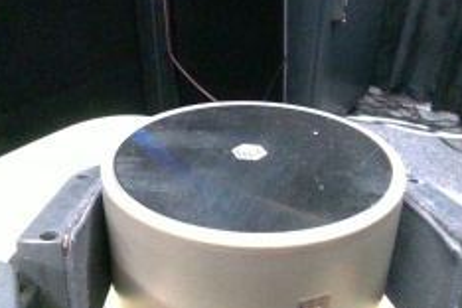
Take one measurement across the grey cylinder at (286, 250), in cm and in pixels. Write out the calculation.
Real size ≈ 5.1 cm
Edges: (111, 250), (391, 250)
Size in pixels = 391 - 111 = 280 px
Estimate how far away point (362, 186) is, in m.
0.078
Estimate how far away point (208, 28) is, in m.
1.423
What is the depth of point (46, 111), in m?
1.318
